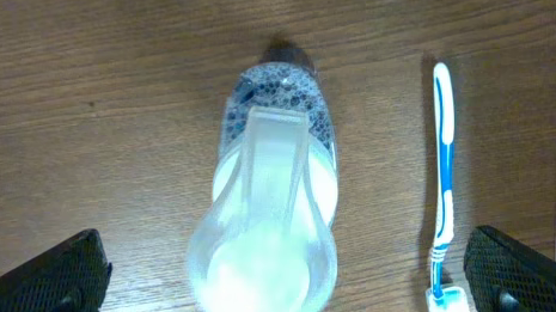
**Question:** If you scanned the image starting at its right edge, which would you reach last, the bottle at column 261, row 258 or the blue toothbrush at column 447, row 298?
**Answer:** The bottle.

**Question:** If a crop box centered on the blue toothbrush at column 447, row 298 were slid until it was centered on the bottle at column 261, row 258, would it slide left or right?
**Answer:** Left.

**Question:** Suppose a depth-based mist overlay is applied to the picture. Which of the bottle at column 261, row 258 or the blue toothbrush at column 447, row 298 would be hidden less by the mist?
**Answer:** The bottle.

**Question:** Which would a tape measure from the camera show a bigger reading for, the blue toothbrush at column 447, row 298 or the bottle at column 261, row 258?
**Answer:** The blue toothbrush.

